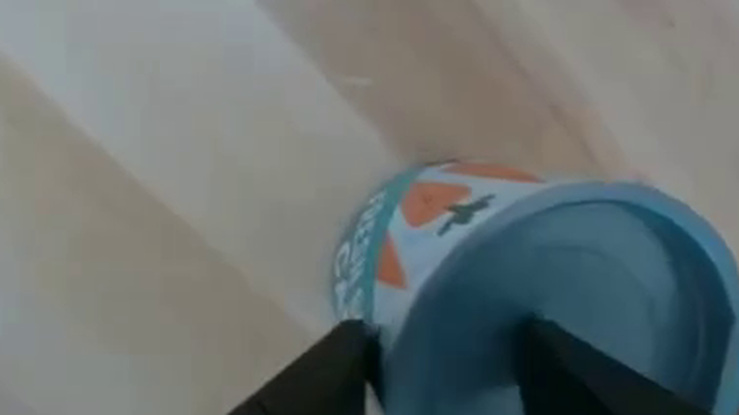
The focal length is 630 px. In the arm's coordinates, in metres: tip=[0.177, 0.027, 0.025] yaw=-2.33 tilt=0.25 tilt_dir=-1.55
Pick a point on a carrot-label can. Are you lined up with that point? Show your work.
Carrot-label can: at (597, 287)
Where the gripper would land: (447, 348)
Gap right in the picture ≈ 0.022 m
Gap up in the picture ≈ 0.011 m
Picture right, in the arm's axes = (cos(yaw), sin(yaw)) = (cos(-2.33), sin(-2.33)) = (-0.688, -0.725)
Picture up, in the arm's axes = (-sin(yaw), cos(yaw)) = (0.725, -0.688)
Move = gap right × picture right + gap up × picture up = 0.022 × (-0.688, -0.725) + 0.011 × (0.725, -0.688) = (-0.007, -0.024) m
Goal = tip + move = (0.177, 0.027) + (-0.007, -0.024) = (0.170, 0.003) m
Distance to move = √((-0.007)² + (-0.024)²) = 0.025 m
Lined up (within 0.02 m)? 0.025 ≥ 0.02, so no
